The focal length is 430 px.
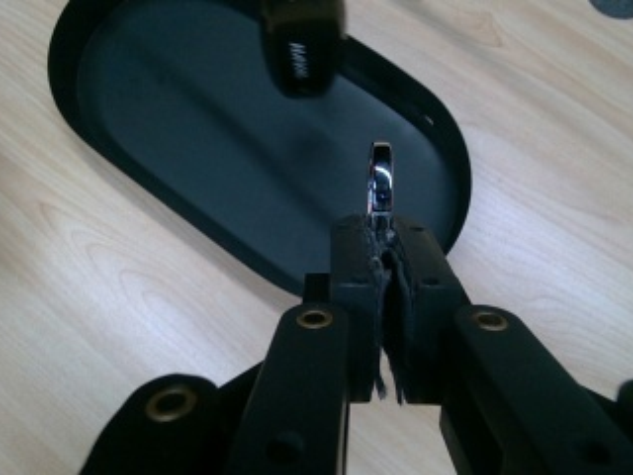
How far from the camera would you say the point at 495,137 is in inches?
11.27

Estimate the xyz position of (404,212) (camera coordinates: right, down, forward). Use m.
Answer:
(0.058, -0.016, 0.279)

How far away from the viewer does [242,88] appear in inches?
11.91

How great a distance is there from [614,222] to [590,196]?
22 mm

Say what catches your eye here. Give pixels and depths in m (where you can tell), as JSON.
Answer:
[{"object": "ring", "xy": [378, 179]}, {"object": "tray", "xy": [169, 129], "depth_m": 0.302}, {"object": "black band", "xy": [301, 44]}]

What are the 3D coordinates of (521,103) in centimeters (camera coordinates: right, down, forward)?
(14.2, -9.3, 28.9)

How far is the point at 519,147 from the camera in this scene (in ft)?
0.931

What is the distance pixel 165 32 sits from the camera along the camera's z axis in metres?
0.315

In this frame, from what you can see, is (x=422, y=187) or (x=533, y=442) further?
(x=422, y=187)

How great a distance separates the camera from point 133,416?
0.186 feet

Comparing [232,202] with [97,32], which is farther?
[97,32]

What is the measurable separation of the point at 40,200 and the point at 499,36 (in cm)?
34.0

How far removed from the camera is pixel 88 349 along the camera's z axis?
281 millimetres

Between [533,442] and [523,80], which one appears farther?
[523,80]

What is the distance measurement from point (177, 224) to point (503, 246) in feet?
0.706

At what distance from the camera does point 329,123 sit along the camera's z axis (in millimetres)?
293

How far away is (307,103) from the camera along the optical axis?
0.296 m

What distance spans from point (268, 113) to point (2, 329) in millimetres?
223
